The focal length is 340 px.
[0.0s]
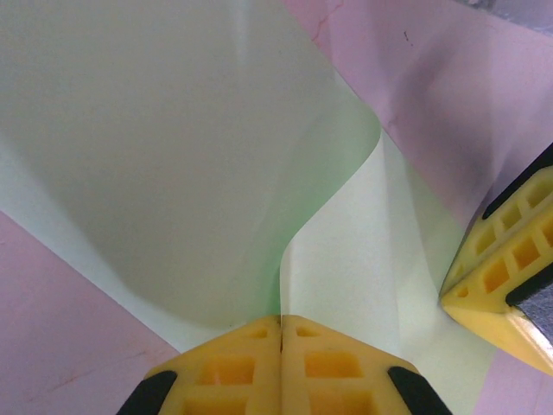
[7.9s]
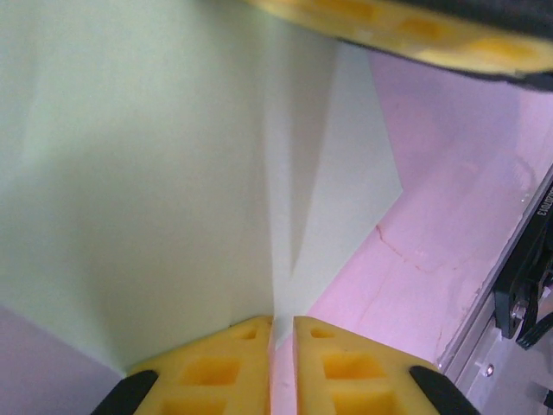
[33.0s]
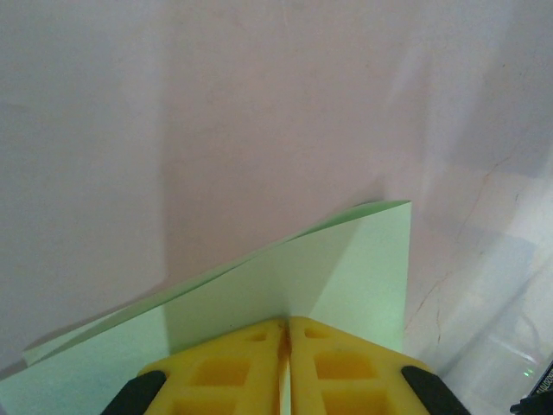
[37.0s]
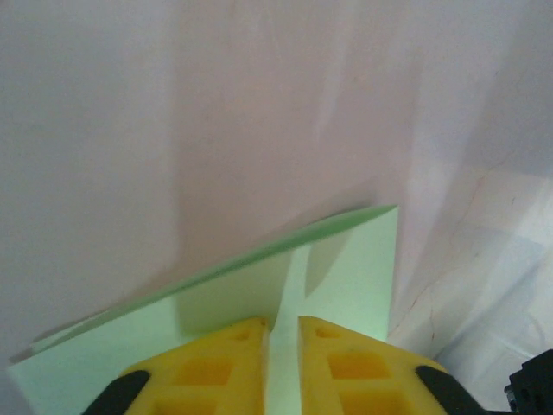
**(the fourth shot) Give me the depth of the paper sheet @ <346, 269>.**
Around 108 millimetres.

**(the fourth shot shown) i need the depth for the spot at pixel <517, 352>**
I'd say 262 millimetres.

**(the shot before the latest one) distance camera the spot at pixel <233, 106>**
The camera is 66 millimetres from the spot at pixel <233, 106>.

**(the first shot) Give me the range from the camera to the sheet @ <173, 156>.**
Approximately 95 millimetres.

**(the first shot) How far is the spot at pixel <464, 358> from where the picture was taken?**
The depth is 135 millimetres.

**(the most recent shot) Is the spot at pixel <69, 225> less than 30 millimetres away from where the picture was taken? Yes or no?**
No

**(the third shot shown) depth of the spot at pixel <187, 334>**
Roughly 74 millimetres.

